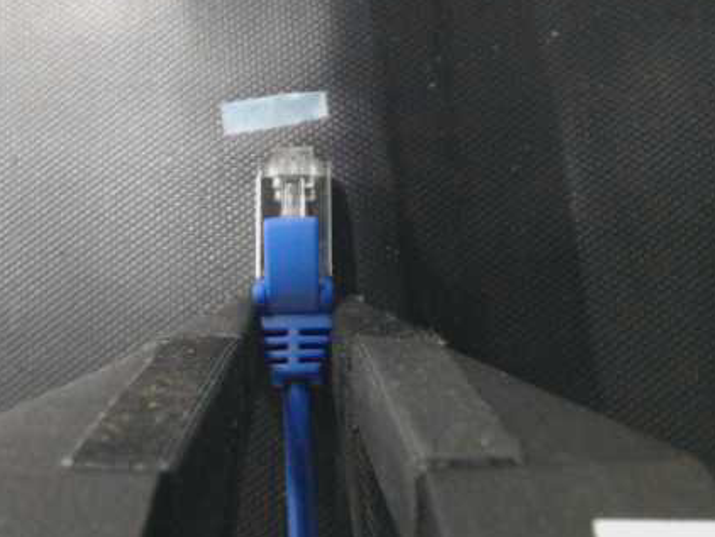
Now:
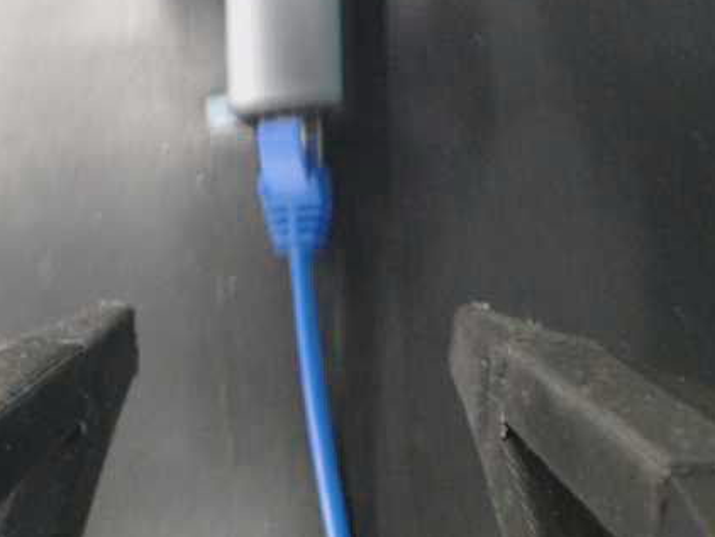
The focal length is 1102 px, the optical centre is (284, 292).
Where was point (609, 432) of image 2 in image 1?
on the gripper
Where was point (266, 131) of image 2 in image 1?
moved
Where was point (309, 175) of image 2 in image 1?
moved
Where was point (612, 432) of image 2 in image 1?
on the gripper
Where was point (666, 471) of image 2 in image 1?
on the gripper
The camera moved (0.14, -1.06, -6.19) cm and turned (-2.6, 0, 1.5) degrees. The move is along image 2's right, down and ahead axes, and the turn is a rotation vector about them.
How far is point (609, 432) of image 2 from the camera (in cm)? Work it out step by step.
Match in image 1: it moves with the camera, so can't triangulate
Depth by eye ~ 10.1 cm
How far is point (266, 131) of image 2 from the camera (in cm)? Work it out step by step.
Match in image 1: it moved, so can't triangulate
Depth by eye ~ 21.6 cm
